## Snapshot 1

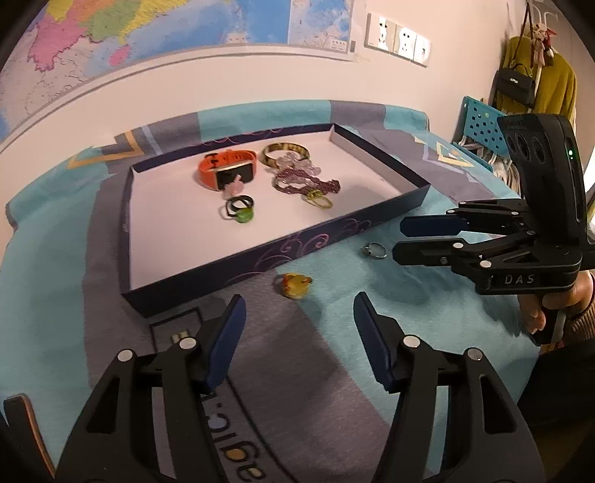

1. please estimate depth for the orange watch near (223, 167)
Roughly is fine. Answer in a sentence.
That's 0.21 m.
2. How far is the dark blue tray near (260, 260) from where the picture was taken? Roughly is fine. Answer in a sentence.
It's 0.15 m away.
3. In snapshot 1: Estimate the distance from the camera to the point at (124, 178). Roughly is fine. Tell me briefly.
Roughly 0.23 m from the viewpoint.
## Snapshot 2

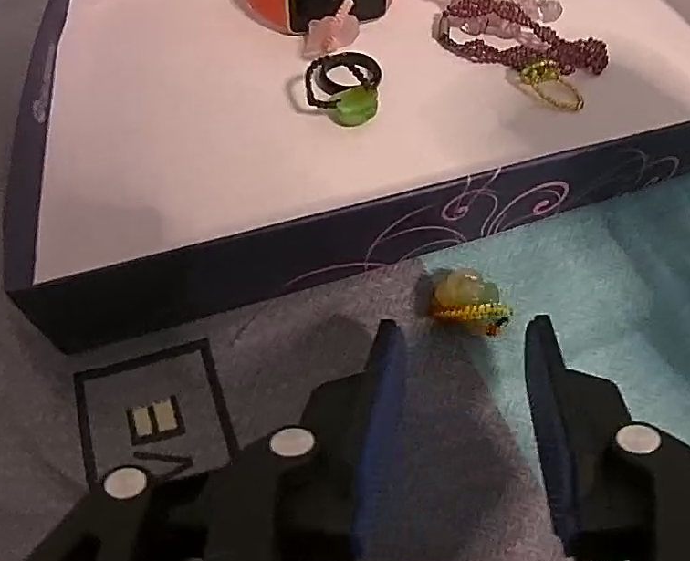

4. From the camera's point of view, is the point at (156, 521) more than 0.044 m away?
Yes.
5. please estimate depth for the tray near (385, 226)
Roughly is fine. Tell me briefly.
About 0.14 m from the camera.
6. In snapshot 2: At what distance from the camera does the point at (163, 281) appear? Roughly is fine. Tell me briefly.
Maybe 0.13 m.
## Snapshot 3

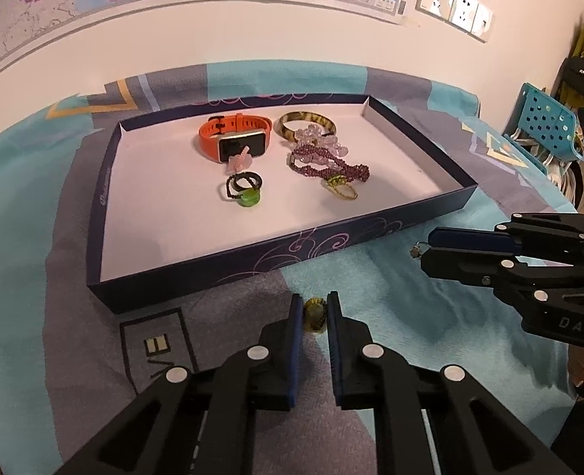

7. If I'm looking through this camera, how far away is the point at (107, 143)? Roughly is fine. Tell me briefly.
Roughly 0.22 m from the viewpoint.
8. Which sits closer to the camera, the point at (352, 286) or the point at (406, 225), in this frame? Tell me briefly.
The point at (352, 286), it seems.
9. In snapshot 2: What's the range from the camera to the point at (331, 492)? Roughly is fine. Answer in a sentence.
The camera is 0.08 m from the point at (331, 492).
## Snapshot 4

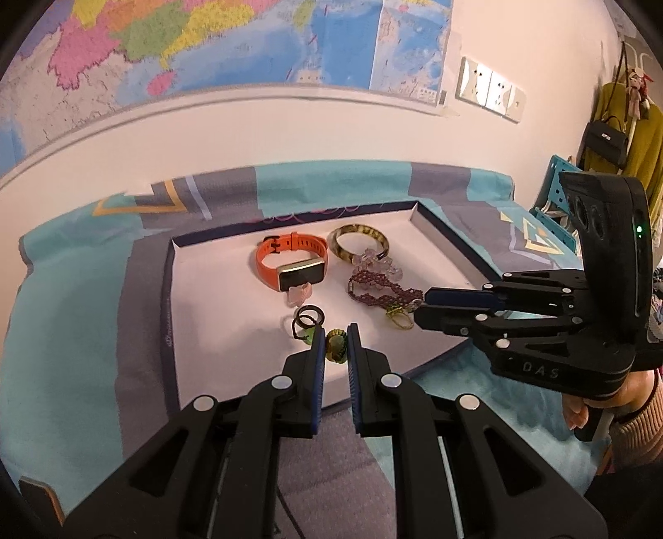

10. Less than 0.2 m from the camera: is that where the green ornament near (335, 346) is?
Yes.
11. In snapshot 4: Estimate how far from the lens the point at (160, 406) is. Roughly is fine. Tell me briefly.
0.12 m.
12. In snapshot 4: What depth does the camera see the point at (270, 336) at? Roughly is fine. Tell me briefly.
0.18 m or so.
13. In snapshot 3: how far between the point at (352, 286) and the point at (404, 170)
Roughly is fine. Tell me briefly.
roughly 0.15 m
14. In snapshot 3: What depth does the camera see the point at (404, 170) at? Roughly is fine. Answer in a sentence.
It's roughly 0.24 m from the lens.
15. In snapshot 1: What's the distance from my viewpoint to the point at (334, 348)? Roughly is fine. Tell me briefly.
Around 0.13 m.
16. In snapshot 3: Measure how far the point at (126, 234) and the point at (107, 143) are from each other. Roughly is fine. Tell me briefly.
Roughly 0.15 m.
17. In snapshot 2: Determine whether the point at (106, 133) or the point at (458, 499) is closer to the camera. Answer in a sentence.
It's the point at (458, 499).
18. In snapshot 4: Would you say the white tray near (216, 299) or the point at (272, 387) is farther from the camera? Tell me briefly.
Looks like the white tray near (216, 299).
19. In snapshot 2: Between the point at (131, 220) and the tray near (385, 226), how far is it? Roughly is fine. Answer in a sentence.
It comes to 0.08 m.
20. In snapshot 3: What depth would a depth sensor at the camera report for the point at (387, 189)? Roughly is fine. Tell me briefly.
0.22 m, roughly.
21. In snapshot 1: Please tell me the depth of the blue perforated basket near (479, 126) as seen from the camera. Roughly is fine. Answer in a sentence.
I'd estimate 0.60 m.
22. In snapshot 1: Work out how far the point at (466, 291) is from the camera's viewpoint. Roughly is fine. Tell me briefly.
Depth: 0.16 m.
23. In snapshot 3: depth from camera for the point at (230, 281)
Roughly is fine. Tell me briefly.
Somewhere near 0.15 m.
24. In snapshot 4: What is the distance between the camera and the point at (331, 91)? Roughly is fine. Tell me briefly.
0.28 m from the camera.
